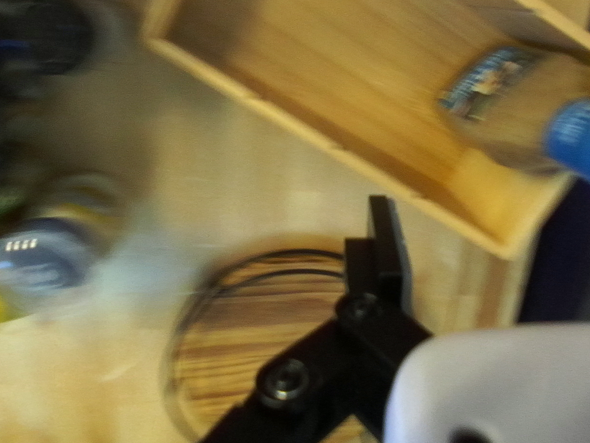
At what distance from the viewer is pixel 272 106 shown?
0.330 meters

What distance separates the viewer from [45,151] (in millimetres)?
413

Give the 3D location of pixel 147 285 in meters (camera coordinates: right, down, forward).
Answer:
(-0.132, 0.058, 0.471)

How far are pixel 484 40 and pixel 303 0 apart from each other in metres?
0.145

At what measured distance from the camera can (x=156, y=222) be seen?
0.445m

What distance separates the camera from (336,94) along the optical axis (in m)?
0.398

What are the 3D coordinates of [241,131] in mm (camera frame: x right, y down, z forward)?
(-43, -74, 415)

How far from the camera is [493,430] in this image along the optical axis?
65mm

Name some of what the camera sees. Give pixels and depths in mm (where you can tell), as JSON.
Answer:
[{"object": "wooden box", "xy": [302, 109]}, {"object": "bottle", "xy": [523, 109], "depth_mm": 299}]

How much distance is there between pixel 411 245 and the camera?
47.2cm

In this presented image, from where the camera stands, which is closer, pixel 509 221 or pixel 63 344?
pixel 509 221

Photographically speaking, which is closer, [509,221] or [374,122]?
[509,221]

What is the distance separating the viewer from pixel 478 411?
0.222 ft

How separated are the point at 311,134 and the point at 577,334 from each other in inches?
10.52

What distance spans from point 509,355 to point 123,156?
0.390 meters

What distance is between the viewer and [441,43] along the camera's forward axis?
386 millimetres

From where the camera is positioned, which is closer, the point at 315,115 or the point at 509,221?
the point at 509,221

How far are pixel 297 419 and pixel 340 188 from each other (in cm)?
35.8
